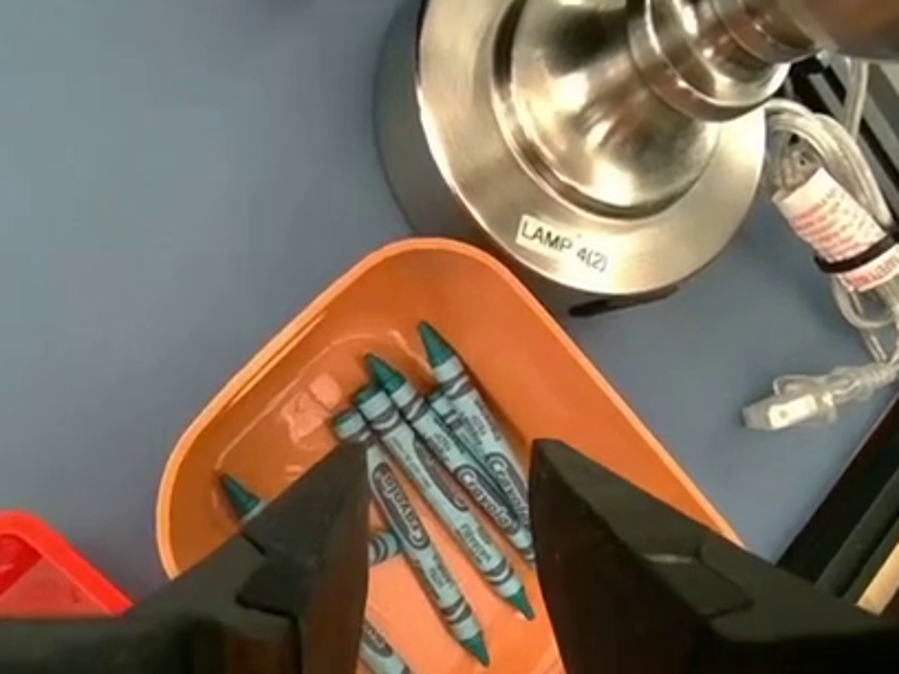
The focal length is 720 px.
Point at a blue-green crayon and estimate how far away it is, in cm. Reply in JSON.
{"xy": [406, 446], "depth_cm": 21.3}
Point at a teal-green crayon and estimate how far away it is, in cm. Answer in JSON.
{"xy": [380, 659], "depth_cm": 20.8}
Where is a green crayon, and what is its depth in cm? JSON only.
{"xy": [494, 452], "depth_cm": 22.1}
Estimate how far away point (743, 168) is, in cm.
22.9
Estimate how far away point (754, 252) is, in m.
0.272
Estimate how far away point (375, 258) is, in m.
0.160
